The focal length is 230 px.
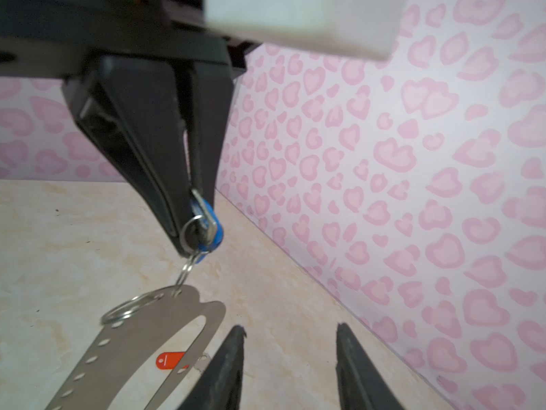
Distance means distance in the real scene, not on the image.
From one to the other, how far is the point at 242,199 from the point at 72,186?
0.46 m

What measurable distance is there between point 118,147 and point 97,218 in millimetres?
513

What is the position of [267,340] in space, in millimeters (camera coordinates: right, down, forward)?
(-9, 231, 419)

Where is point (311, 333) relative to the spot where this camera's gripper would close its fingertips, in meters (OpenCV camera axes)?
(0.076, 0.198, 0.375)

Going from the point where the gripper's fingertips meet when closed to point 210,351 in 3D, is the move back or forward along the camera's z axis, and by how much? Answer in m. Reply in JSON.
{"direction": "forward", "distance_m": 0.273}

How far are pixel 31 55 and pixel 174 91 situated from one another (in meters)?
0.03

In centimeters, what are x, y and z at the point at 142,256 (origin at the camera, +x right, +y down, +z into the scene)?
(-25.9, 9.7, 47.9)

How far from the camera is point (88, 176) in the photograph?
696 millimetres

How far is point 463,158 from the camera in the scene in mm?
446

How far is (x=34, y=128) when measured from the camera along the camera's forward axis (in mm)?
583

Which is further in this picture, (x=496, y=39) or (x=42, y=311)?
(x=496, y=39)

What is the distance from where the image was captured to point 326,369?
1.345 feet

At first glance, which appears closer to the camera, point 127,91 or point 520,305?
point 127,91

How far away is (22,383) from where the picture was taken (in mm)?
268

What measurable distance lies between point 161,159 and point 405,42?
2.100ft

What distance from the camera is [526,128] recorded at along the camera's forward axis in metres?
0.39

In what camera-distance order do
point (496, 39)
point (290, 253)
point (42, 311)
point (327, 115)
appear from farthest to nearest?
point (290, 253) > point (327, 115) > point (496, 39) > point (42, 311)

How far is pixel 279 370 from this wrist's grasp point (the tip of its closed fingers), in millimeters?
352

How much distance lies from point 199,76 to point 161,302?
97 mm

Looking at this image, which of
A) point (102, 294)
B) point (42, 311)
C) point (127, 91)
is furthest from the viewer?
point (102, 294)

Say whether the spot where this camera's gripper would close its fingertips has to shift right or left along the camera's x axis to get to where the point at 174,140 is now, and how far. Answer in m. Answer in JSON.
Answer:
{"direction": "left", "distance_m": 0.043}

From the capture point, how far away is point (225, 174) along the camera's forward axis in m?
0.91

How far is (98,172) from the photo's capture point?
0.71 meters

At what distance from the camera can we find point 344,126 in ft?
1.99

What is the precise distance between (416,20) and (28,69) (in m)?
0.68

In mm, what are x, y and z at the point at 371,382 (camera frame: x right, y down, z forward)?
(28, 47, 63)
